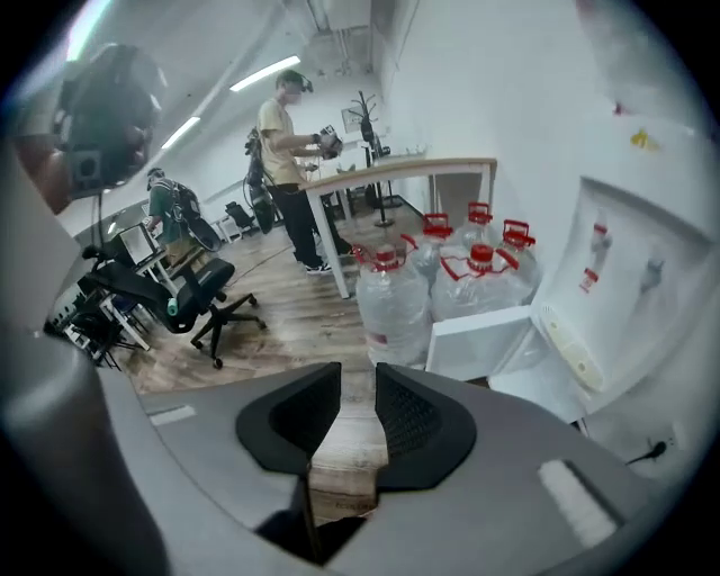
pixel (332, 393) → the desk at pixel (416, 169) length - 907 mm
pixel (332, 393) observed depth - 92 mm
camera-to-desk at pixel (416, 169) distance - 698 mm
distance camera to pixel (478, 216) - 662 mm
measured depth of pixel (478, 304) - 418 mm
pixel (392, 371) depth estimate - 93 mm
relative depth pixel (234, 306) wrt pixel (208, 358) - 244 mm
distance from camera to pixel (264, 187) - 1053 mm
